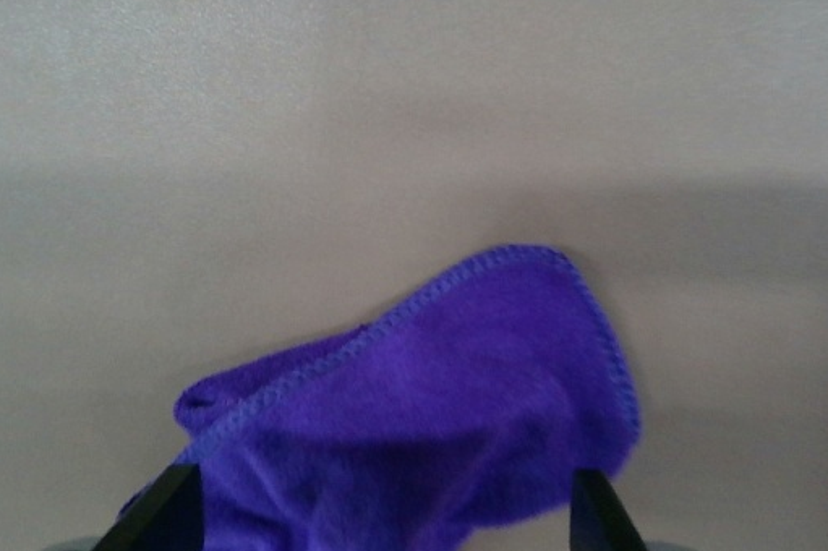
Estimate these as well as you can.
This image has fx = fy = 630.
Q1. Could you tell me how far to the left or right the purple cloth at <354, 452> is from the fingers? In m, please. Return JSON. Count left as positive.
A1. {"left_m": 0.012}

Q2. How far does the hand have to reach forward to get level with the purple cloth at <354, 452>? In m, please. Return JSON.
A2. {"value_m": 0.010}

